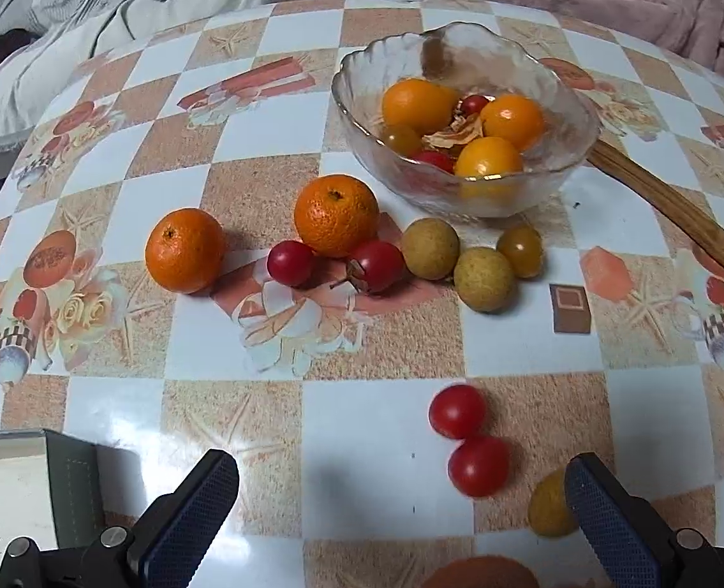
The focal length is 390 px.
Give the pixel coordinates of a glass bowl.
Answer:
(562, 94)

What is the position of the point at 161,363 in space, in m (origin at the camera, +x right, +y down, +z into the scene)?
(-0.094, 0.030, 0.164)

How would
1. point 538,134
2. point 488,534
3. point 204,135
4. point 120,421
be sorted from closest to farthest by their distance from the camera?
1. point 488,534
2. point 120,421
3. point 538,134
4. point 204,135

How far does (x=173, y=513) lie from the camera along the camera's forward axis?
7.2cm

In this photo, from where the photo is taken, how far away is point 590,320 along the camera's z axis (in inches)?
6.34

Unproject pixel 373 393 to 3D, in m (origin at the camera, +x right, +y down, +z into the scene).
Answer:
(0.004, 0.040, 0.153)

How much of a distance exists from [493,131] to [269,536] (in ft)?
0.698

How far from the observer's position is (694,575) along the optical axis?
0.038 m

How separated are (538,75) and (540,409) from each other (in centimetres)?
18.1

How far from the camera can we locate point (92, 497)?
12.9 centimetres

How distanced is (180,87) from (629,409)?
1.201 feet

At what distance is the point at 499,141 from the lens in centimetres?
16.4

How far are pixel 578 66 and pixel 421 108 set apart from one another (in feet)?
0.628

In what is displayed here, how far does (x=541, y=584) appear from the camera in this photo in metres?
0.112

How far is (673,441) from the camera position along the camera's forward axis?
0.132 metres

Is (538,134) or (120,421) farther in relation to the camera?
(538,134)

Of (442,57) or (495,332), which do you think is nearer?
(495,332)

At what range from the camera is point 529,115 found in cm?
17.6
